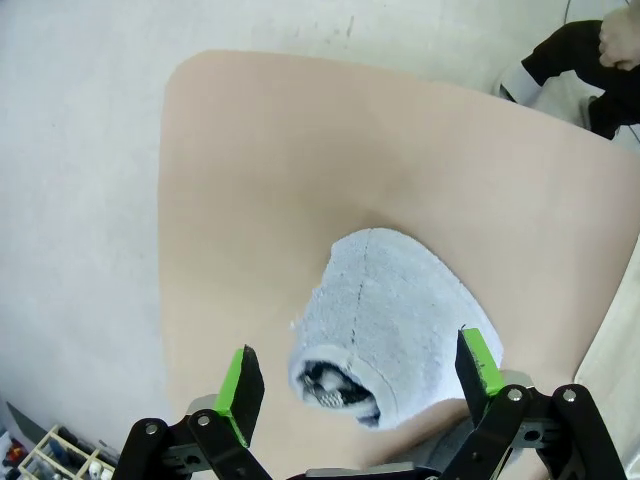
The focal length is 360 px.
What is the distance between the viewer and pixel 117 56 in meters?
1.130

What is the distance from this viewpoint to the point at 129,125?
4.003ft

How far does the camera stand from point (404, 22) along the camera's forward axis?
3.170 feet

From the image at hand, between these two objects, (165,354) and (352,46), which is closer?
(165,354)

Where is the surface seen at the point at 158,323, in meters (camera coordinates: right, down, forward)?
(-0.738, 0.367, 1.532)

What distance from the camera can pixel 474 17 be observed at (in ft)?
3.005

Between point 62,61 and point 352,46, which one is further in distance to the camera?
point 62,61

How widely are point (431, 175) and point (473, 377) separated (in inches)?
7.51

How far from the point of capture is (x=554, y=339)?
29.5 centimetres

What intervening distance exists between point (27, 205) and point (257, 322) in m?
1.866

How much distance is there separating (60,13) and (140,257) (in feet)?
4.011

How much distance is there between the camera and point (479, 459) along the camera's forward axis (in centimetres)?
6.8

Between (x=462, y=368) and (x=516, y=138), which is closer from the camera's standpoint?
(x=462, y=368)

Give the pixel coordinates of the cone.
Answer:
(400, 321)

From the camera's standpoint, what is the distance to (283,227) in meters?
0.305

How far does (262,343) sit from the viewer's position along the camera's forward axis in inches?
13.85

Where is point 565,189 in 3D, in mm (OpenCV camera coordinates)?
(204, -45, 249)

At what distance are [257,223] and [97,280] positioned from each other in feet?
5.219
